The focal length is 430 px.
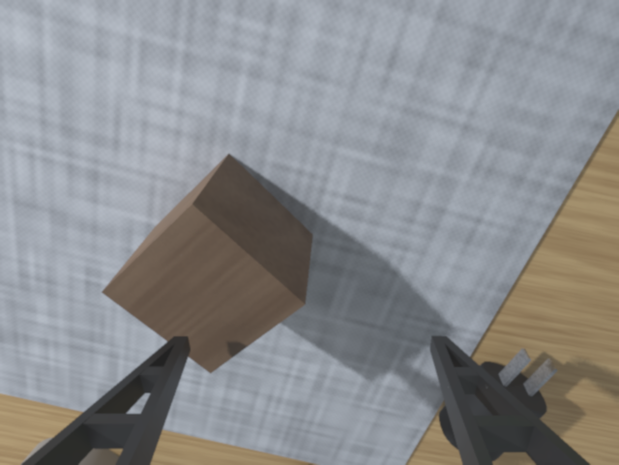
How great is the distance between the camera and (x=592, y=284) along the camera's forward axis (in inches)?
6.87

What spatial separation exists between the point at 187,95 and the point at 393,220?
0.284 ft

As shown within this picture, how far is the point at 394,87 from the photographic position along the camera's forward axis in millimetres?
142

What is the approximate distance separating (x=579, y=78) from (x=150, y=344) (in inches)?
7.90

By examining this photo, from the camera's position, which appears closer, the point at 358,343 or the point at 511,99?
the point at 511,99

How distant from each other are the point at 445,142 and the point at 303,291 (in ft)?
0.23

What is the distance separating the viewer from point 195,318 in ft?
0.45

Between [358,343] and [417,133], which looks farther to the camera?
[358,343]

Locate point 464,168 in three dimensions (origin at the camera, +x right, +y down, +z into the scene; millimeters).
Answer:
(55, -23, 153)

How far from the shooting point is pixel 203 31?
13.8cm

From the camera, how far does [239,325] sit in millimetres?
136

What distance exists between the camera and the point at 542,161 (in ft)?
0.49

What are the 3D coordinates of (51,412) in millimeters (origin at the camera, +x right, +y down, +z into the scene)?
(-139, 96, 232)

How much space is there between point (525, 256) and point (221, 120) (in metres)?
0.13

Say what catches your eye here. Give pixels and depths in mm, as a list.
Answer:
- cube (218, 267): 126 mm

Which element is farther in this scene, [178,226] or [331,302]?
[331,302]

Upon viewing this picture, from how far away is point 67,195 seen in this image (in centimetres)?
16.8

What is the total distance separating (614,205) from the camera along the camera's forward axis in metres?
0.16
